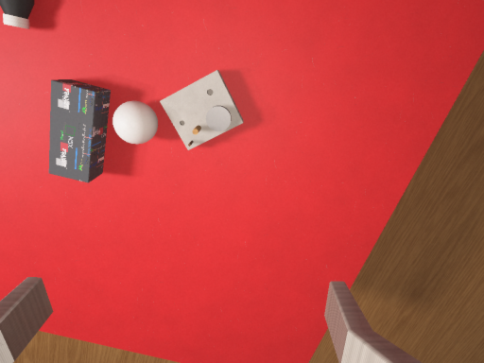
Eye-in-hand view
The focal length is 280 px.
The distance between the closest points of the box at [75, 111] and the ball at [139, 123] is 2.4 cm.
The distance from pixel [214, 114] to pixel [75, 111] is 20.7 cm.
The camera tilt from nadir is 21°.
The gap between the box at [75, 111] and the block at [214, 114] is 8.7 cm.
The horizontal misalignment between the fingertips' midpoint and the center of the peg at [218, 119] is 2.3 cm.
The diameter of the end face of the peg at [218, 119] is 3.9 cm.
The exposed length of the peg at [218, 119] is 1.3 cm.
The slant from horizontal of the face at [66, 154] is 0°.
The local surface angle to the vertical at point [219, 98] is 90°.
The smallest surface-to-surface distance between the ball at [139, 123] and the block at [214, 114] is 1.6 cm.
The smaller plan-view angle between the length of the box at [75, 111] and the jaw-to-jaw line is 75°.
